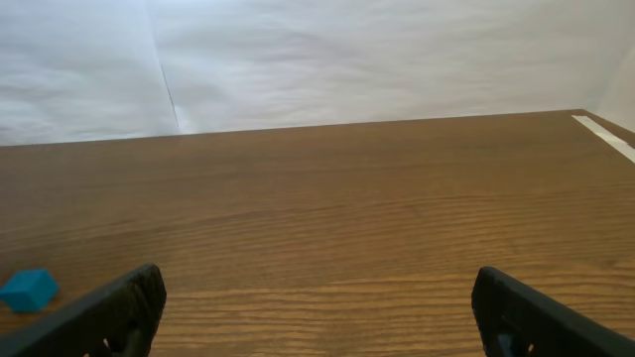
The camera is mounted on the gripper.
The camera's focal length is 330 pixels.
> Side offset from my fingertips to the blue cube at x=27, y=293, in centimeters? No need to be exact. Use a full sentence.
To be in line with the blue cube at x=27, y=293, the fingertips should slide 26 cm to the left.
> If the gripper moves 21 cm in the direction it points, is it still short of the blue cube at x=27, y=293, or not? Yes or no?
no
